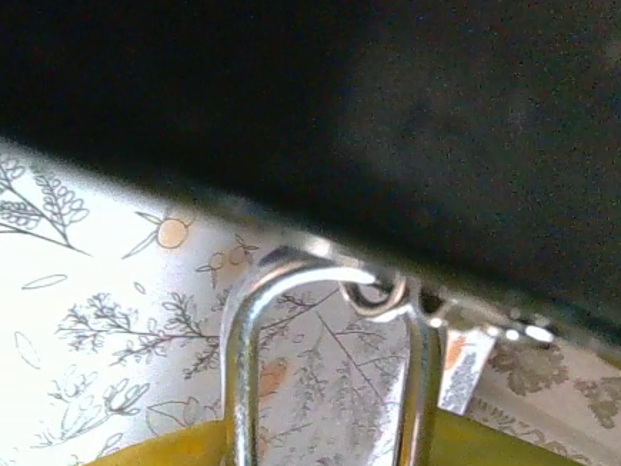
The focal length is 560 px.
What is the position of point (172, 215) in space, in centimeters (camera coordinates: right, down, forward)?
(-3.9, -0.5, 15.7)

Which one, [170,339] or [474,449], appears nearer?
[474,449]

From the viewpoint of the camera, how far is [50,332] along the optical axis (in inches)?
5.54

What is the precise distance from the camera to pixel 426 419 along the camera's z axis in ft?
0.24

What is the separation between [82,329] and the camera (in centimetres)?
14.8

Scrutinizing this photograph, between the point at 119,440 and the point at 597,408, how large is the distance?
44.4 cm

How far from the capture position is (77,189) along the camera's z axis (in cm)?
13.2

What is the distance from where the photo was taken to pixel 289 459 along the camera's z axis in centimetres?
26.7

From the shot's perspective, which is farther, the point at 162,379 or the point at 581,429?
the point at 581,429

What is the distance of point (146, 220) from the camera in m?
0.15

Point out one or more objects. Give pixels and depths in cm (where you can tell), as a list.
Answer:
- silvery blade [464,368]: 43.7 cm
- small wire ring [373,299]

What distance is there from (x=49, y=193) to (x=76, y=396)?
0.201ft

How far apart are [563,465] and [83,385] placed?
0.13 meters

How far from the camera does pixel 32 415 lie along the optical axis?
145 millimetres

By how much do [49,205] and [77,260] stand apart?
0.69 inches

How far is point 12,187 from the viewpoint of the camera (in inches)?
4.72

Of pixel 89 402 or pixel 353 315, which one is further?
pixel 353 315

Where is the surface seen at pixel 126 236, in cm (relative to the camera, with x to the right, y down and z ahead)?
(-4.9, 0.1, 14.8)
